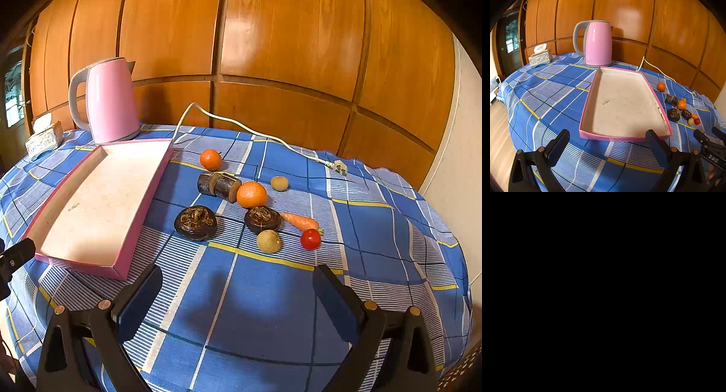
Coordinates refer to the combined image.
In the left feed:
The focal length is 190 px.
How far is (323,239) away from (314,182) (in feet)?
0.460

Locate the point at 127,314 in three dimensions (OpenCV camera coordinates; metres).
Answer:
(-0.048, 0.046, 0.062)

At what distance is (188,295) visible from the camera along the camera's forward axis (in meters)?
0.154

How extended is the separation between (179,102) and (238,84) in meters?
0.185

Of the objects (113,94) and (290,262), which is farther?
(113,94)

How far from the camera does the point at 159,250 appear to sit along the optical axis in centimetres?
18.9

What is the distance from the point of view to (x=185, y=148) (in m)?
0.378

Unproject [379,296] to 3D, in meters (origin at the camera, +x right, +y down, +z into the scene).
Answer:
(0.174, 0.106, 0.160)

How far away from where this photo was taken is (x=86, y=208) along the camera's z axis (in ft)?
0.692

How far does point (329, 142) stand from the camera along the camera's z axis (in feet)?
1.485

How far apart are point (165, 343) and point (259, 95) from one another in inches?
20.79

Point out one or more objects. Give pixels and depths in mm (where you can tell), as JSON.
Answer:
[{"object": "pink kettle", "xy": [110, 101], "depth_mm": 314}, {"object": "tissue box", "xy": [45, 140]}, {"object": "cherry tomato", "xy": [310, 239], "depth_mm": 204}, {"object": "carrot", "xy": [300, 222], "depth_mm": 232}, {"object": "empty pink-walled tray", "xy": [142, 211], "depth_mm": 198}]

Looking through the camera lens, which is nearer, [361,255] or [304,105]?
[361,255]

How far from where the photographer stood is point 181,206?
0.809 ft

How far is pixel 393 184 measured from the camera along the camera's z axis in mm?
396

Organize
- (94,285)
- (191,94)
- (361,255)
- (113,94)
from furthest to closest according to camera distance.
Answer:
(191,94) → (113,94) → (361,255) → (94,285)

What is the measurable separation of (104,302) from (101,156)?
39.5 centimetres

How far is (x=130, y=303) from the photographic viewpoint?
0.066 m
